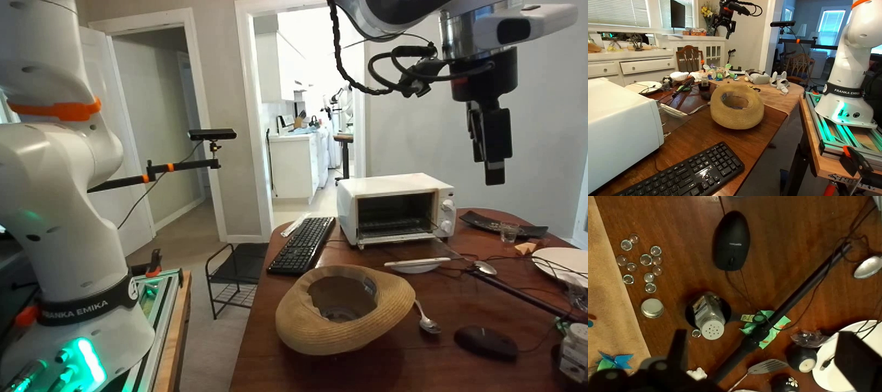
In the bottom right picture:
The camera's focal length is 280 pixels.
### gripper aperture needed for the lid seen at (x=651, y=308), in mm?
Around 46 mm, I'd say.

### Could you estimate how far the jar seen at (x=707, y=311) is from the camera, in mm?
I'd estimate 488 mm.

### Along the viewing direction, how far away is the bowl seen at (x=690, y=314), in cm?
54.3 cm or so.

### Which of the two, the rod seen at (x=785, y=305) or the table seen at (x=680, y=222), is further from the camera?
The rod is deeper.

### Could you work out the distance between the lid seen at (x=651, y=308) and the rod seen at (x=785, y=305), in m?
Around 0.269 m.

